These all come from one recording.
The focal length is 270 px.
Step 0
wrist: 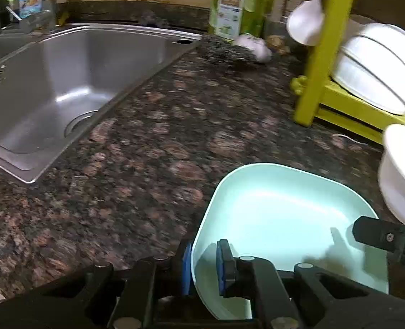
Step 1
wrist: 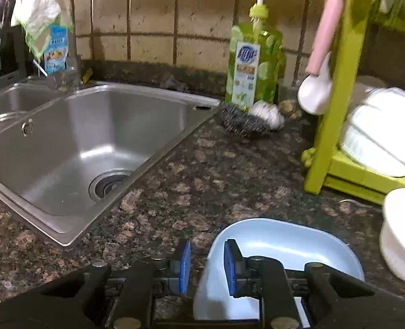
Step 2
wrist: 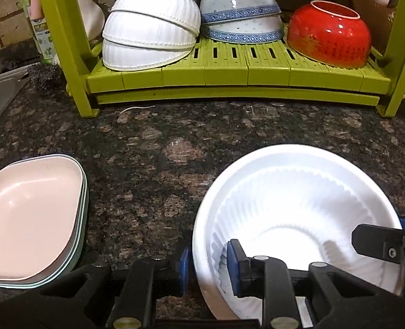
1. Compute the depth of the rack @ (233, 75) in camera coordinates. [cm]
29.5 cm
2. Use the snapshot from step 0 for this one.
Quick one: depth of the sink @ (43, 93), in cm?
59.8 cm
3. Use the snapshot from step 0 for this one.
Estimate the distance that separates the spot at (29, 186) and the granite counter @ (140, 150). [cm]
11.4 cm
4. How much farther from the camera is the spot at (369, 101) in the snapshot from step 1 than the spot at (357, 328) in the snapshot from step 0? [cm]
24.7 cm
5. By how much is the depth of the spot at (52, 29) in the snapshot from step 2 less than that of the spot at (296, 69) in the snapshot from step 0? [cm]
21.4 cm
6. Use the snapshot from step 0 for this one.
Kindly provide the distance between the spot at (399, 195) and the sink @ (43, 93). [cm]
75.2 cm
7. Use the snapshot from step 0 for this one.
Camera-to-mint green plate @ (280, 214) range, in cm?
19.5 cm
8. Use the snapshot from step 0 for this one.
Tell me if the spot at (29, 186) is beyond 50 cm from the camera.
no
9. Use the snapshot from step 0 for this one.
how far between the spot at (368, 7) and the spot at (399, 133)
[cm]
35.5 cm
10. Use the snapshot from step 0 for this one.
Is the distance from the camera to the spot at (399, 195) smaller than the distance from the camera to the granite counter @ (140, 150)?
yes
